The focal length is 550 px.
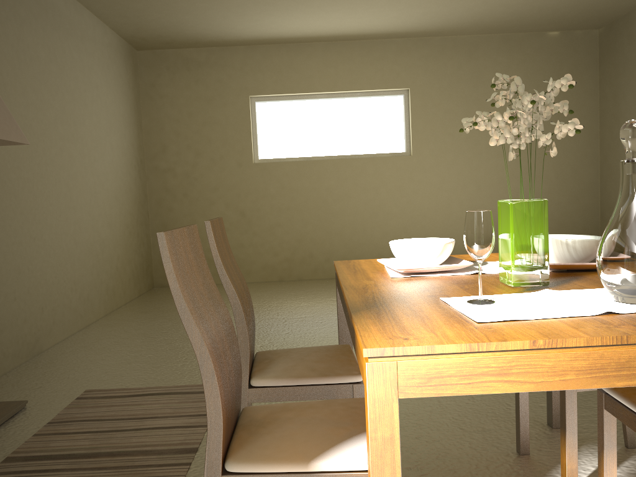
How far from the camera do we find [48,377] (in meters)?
3.55

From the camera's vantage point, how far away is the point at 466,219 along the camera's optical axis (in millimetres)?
1371

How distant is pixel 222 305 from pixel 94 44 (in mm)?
4877

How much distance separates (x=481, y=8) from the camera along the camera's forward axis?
5.90 meters

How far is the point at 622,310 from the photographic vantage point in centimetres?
123

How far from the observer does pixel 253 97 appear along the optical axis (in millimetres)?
7030

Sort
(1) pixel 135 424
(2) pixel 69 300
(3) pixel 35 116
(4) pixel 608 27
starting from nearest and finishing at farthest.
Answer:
(1) pixel 135 424, (3) pixel 35 116, (2) pixel 69 300, (4) pixel 608 27

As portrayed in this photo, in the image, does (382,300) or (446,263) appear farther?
(446,263)

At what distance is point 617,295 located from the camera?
1.29 meters

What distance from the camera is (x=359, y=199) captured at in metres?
7.05

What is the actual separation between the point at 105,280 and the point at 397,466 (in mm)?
4961

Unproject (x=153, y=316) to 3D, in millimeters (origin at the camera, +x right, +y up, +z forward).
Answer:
(-1590, -752, 5310)

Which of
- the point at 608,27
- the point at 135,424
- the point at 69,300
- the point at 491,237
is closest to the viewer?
the point at 491,237

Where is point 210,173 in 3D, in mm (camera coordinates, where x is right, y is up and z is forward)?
(-1371, 826, 7008)

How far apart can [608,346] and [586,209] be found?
6723 mm

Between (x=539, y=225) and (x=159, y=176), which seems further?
(x=159, y=176)

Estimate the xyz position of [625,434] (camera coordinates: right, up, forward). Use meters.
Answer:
(1.25, -0.80, 2.24)

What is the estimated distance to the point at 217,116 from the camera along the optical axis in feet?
22.8

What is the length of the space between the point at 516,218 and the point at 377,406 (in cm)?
78

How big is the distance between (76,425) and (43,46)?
10.3 ft

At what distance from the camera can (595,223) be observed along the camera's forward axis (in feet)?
23.3

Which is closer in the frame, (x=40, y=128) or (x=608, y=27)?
(x=40, y=128)

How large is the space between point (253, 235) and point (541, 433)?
5.08 metres
